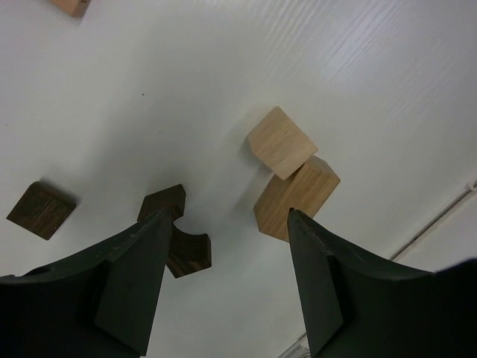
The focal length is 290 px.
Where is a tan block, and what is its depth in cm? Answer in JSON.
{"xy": [277, 141], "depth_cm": 17.3}
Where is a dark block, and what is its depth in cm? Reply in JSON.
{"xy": [43, 208], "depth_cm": 19.1}
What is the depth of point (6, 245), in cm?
22.2
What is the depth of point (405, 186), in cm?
23.5
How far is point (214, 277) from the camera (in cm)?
26.0
